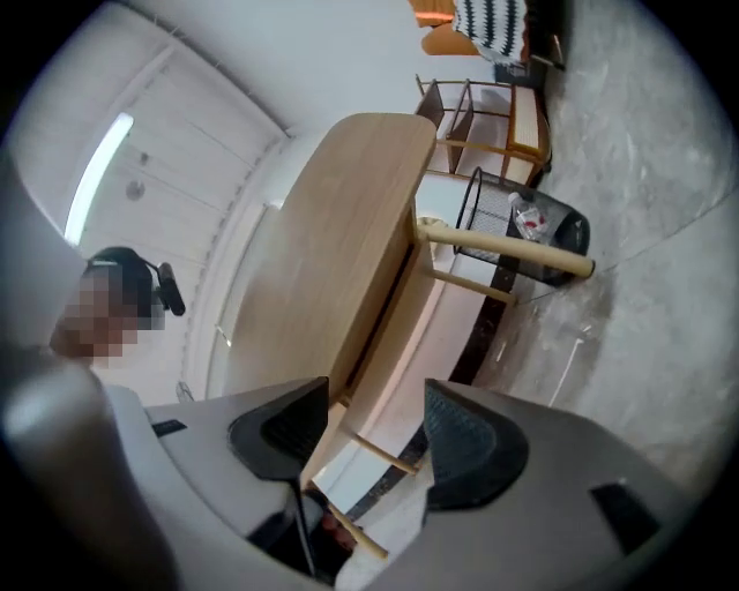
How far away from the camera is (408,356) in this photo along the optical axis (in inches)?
30.45

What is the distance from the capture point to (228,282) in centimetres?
183.5

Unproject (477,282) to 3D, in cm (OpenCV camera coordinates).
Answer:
(48.5, -4.5, 72.1)

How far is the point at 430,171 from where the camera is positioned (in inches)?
35.35

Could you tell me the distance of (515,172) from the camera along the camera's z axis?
649 millimetres

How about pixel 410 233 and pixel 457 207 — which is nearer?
pixel 410 233

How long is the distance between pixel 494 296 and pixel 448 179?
28.72 inches

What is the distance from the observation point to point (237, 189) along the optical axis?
1.747 meters

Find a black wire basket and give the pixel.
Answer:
(520, 219)

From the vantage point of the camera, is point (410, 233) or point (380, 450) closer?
point (410, 233)

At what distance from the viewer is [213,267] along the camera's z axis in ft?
5.571

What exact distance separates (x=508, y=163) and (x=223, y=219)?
2.910m

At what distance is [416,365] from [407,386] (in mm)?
111

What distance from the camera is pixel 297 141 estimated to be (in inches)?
67.47

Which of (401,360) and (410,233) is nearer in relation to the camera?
(410,233)

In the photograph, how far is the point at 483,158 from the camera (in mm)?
775

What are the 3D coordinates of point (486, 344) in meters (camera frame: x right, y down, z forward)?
(0.500, 0.228, 0.655)

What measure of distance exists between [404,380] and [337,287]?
780 mm
